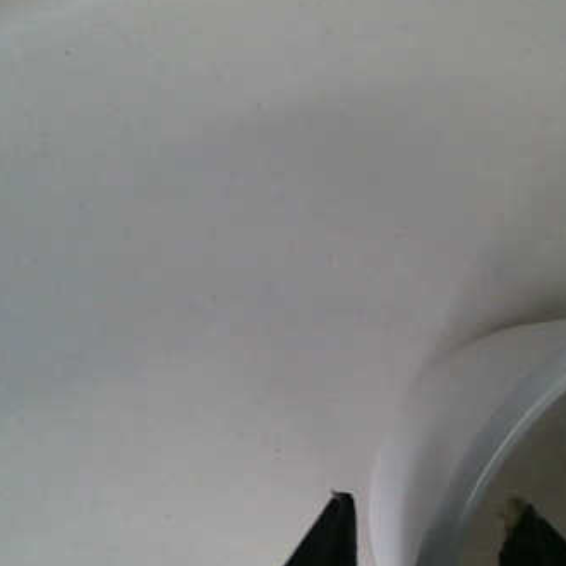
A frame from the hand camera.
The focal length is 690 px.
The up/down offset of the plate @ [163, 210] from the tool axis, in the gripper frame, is two centimetres up.
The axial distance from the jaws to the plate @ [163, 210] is nine centimetres.
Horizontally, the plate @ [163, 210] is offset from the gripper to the left.
